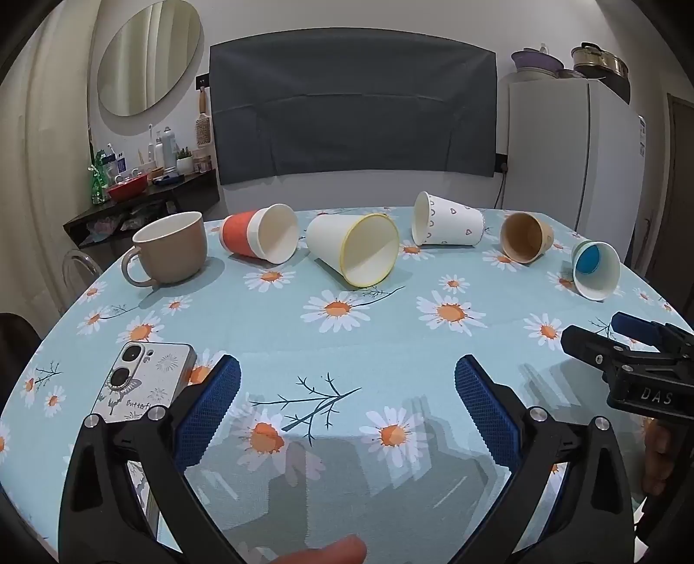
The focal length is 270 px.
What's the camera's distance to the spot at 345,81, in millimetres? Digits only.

768

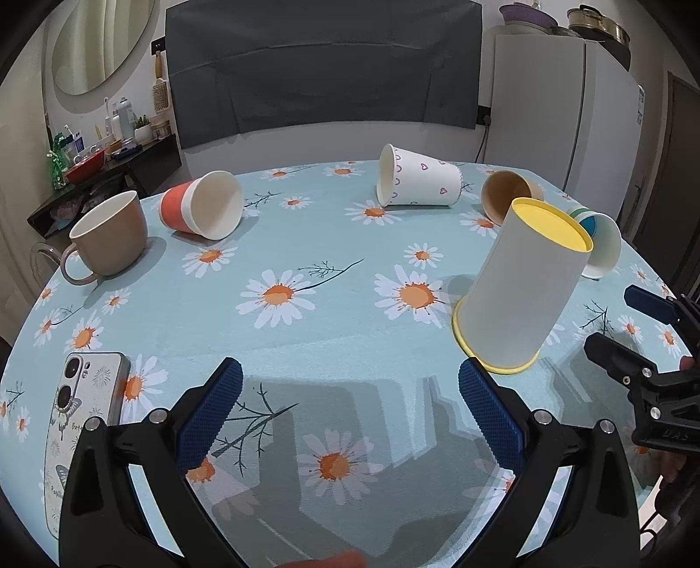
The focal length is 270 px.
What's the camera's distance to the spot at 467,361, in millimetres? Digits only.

103

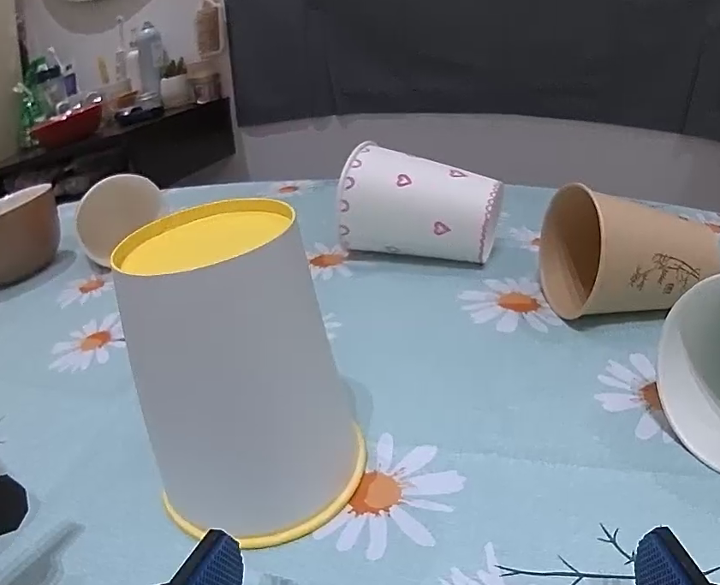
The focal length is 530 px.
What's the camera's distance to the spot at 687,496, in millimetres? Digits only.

144

